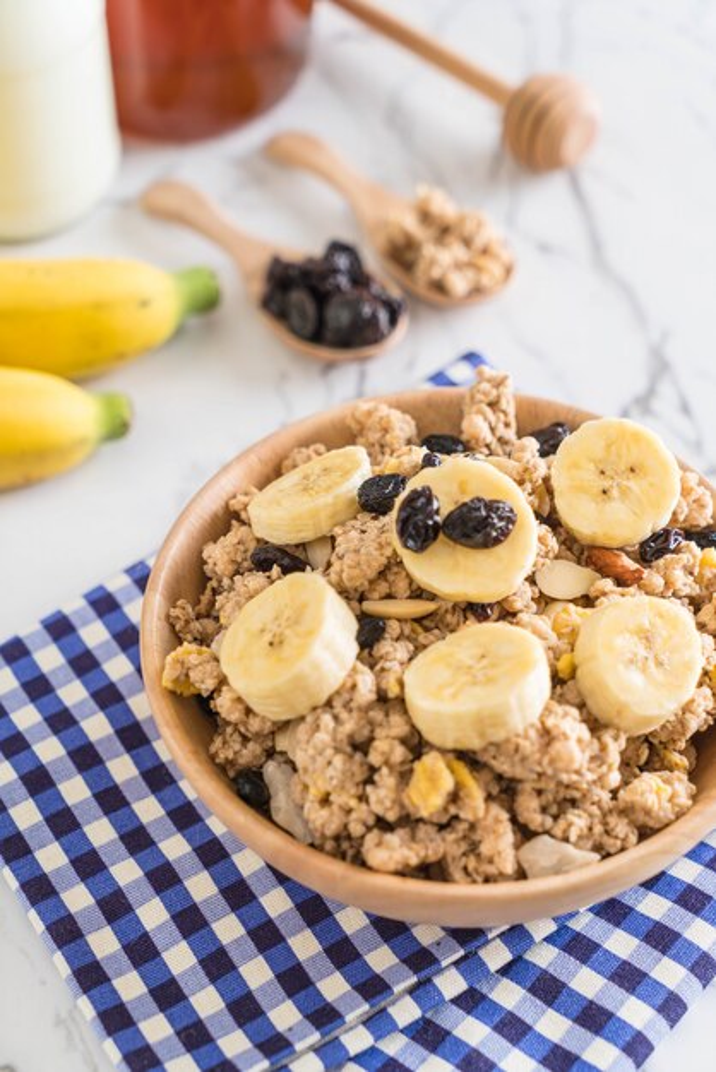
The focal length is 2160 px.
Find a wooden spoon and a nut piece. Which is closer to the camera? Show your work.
Wooden spoon: pixel (254, 264), depth ≈ 61.0 cm
Nut piece: pixel (552, 857), depth ≈ 44.2 cm
Depths: 44.2 < 61.0
Closer: nut piece
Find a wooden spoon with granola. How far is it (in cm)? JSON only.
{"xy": [411, 230], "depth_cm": 60.7}
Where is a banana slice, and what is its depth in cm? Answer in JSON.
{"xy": [290, 646], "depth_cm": 44.9}
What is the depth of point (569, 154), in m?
0.64
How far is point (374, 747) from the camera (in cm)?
44.5
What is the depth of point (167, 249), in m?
0.62
